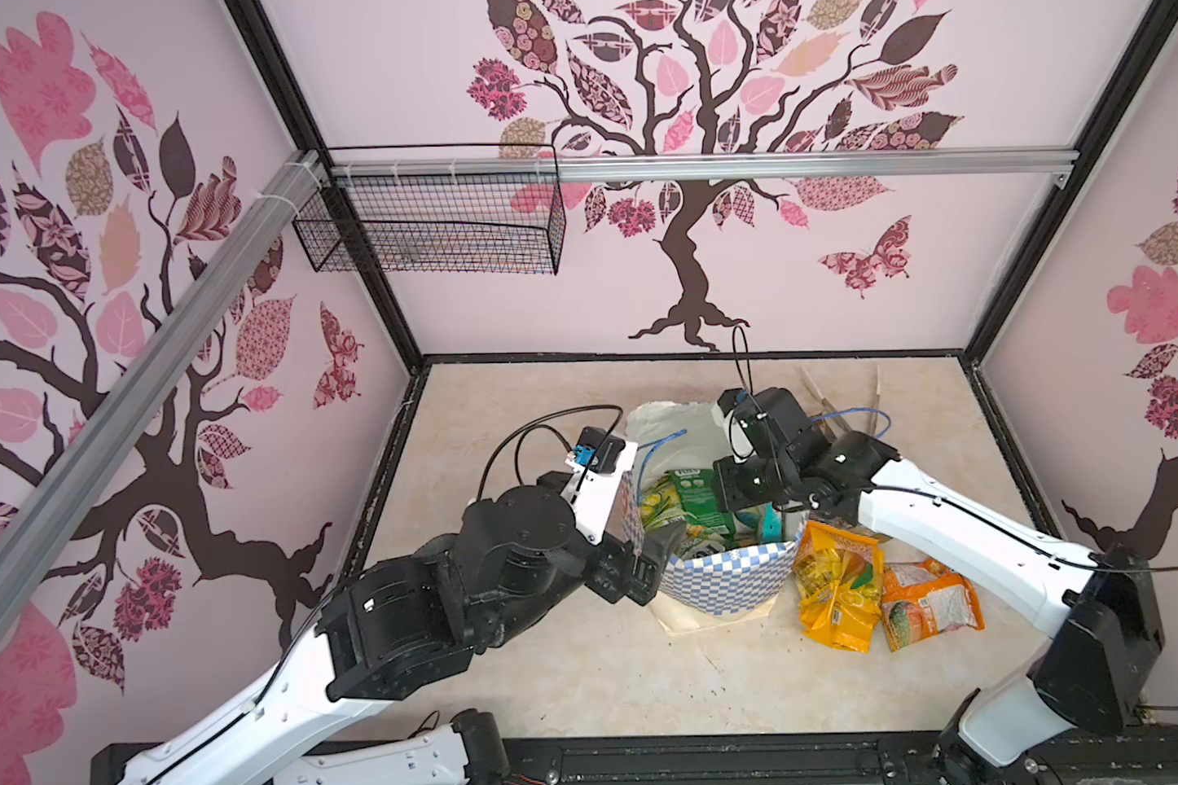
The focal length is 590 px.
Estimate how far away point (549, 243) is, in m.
0.854
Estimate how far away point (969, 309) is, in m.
1.230
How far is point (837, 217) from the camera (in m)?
1.050
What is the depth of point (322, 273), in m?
0.886
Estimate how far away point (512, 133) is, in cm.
92.2
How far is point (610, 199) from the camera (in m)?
1.014
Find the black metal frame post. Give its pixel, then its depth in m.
(260, 26), 0.768 m
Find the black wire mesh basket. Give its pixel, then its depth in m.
(447, 203), 0.957 m
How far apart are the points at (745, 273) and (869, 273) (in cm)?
24.4
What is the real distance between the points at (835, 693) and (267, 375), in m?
0.914
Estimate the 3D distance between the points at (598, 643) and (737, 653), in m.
0.205
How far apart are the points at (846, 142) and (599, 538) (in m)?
0.773
